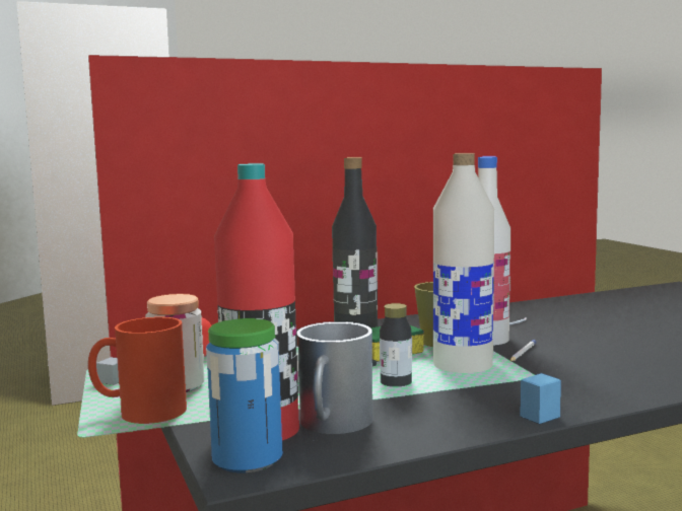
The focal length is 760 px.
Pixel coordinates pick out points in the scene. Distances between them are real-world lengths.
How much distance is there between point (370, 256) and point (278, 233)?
1.507 ft

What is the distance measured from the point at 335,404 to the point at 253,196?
0.838ft

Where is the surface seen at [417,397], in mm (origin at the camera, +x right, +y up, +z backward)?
(100, -187, -994)

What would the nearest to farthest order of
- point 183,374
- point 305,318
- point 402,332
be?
point 183,374
point 402,332
point 305,318

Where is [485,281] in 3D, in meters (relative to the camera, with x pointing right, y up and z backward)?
(0.205, -0.037, -1.074)

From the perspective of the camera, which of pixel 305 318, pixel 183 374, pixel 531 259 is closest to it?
pixel 183 374

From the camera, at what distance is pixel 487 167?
119.9 centimetres

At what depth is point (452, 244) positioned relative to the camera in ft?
3.486

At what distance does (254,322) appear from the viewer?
0.810 meters

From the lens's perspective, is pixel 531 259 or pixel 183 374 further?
pixel 531 259

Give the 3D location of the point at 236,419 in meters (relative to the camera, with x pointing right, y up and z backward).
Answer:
(-0.105, -0.165, -0.777)

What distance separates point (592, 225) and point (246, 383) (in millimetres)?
1401

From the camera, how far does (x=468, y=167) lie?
1.068 m

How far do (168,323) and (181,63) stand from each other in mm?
703

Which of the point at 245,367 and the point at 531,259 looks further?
the point at 531,259

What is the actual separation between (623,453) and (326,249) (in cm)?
133.9

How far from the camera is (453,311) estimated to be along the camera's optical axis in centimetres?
107.7

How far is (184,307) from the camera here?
1022mm

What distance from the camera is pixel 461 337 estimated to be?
1079mm

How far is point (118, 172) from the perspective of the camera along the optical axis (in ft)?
4.907

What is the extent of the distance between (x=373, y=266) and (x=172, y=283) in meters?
0.483

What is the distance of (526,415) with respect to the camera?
90.8 centimetres
